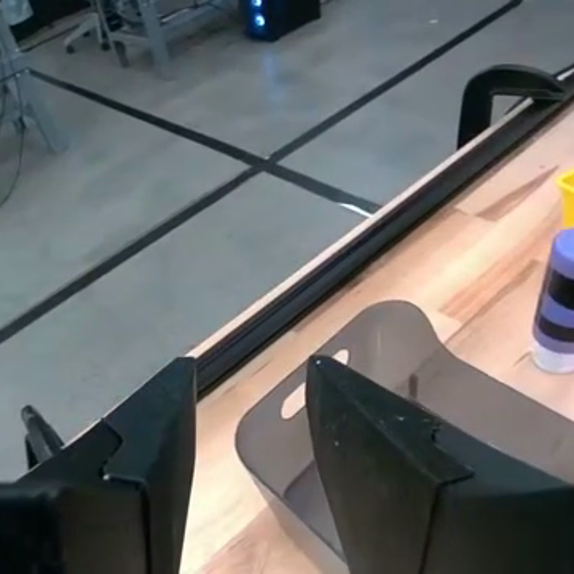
**Question:** how much do we shift the wrist sideways to center the fingers on the purple bottle at <573, 298>
**Answer:** From here, 0.193m to the right.

**Question:** is the grey tray at <394, 338> on the gripper's right side
**Answer:** yes

**Question:** remaining gripper advance to the grey tray at <394, 338>?
**Answer:** Around 0.185m to go.

**Question:** How much more forward travel do the fingers need to be level with the purple bottle at <573, 298>?
**Answer:** Roughly 0.173m ahead of the tips.

